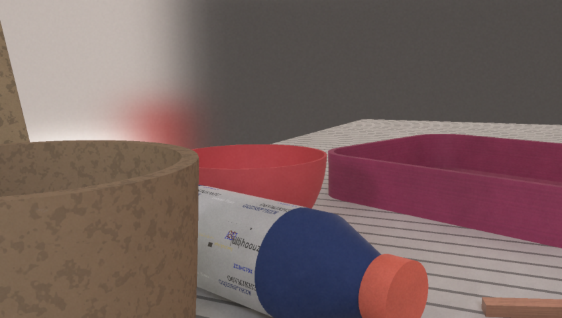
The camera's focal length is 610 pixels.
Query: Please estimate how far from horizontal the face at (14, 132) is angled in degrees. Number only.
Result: 66
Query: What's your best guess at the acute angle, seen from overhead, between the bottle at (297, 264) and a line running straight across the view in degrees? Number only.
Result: 45
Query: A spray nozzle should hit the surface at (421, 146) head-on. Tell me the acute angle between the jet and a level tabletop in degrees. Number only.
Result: 0
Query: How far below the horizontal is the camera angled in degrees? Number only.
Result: 9
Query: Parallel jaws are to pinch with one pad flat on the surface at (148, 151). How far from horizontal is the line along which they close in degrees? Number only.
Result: 2
